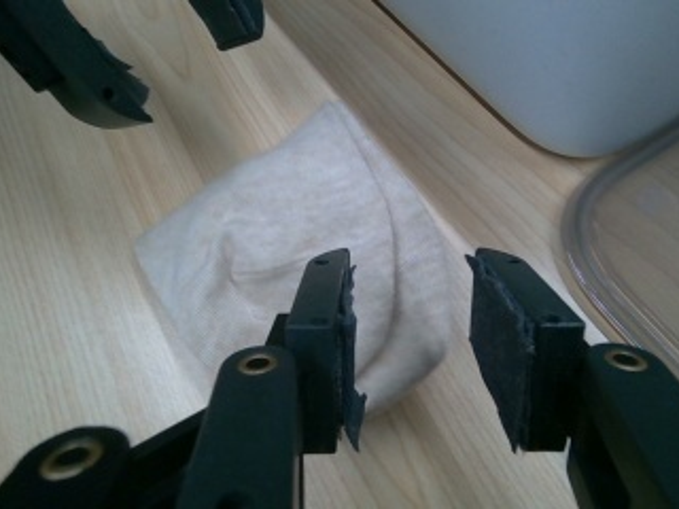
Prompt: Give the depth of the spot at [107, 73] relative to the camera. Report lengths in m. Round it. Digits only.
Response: 0.11

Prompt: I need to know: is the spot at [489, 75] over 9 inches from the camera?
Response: no

